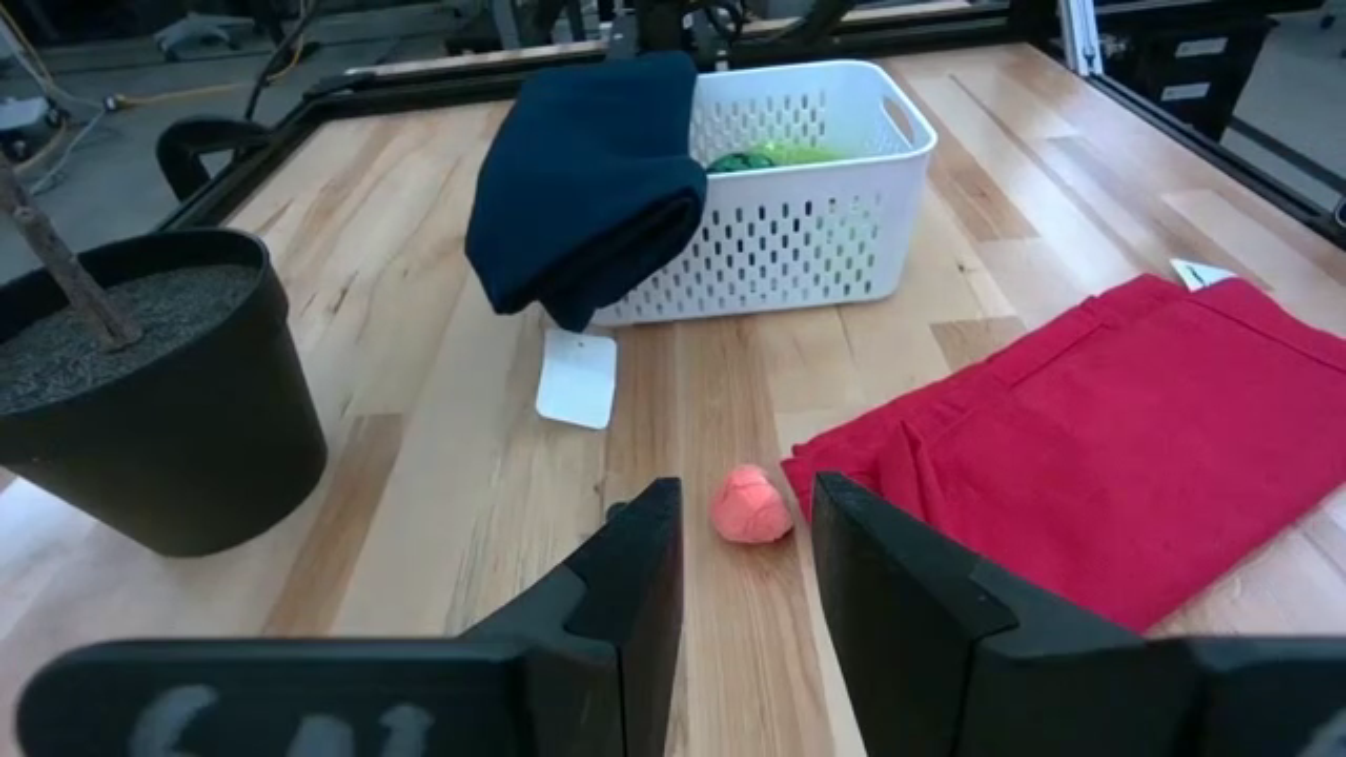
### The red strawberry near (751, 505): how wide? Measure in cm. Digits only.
2.8

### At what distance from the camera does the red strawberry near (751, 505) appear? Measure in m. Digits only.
0.256

